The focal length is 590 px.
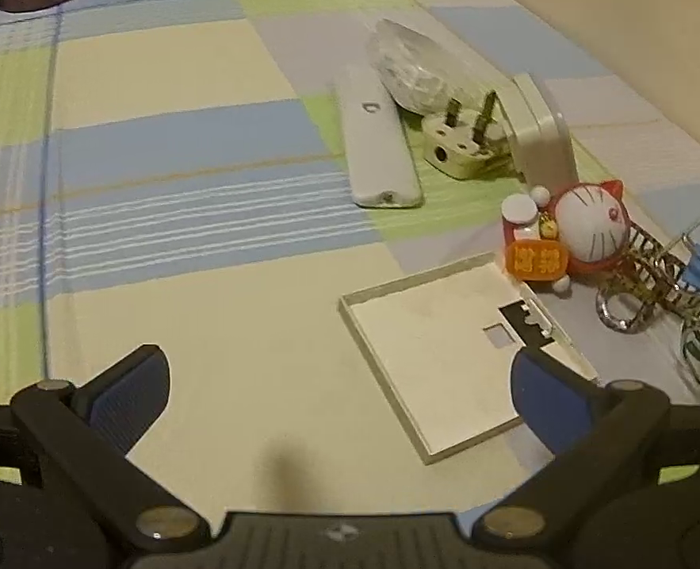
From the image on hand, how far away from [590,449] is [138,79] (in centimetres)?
40.5

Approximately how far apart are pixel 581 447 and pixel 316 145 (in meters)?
0.301

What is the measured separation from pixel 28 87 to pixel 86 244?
19.0 cm

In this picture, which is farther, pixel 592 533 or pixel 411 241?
pixel 411 241

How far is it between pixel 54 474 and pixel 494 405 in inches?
7.72

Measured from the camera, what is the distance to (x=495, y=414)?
0.779 feet

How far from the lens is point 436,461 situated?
0.222 metres

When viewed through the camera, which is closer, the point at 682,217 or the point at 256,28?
the point at 682,217

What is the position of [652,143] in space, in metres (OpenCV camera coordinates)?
(0.228, -0.100, 0.396)

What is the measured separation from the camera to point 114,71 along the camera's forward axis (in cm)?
39.9

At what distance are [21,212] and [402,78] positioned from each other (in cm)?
24.4

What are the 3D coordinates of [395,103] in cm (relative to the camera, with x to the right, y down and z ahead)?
(3.1, -12.0, 38.3)

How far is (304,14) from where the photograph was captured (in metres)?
0.487

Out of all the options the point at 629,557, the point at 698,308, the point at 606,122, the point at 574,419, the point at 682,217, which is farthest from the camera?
the point at 606,122

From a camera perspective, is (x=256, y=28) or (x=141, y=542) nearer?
(x=141, y=542)

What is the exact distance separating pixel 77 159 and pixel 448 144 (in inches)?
8.80

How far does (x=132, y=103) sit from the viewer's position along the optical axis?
1.220ft

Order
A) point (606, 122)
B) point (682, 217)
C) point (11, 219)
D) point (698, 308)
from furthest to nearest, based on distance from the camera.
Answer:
1. point (606, 122)
2. point (682, 217)
3. point (11, 219)
4. point (698, 308)

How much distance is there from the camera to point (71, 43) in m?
0.429

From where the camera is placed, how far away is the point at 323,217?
0.310 metres

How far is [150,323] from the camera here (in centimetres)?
25.4

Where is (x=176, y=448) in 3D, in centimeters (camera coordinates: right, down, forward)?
(-6.6, 6.4, 21.6)

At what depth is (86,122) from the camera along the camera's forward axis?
0.352 metres
